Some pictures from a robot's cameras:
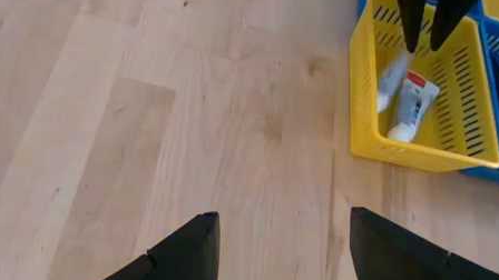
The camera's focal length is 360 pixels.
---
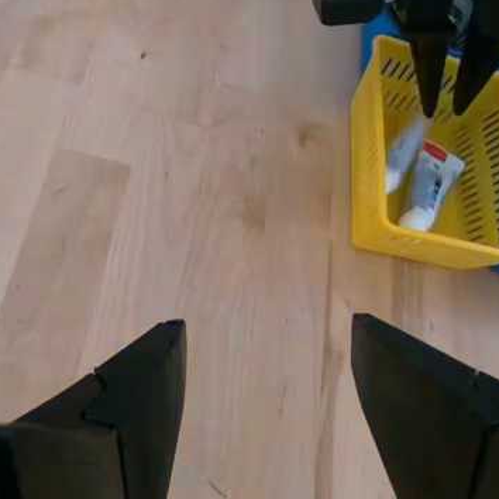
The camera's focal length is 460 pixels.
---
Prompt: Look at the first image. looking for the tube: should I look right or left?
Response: Right

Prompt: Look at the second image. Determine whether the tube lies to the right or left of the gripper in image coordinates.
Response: Right

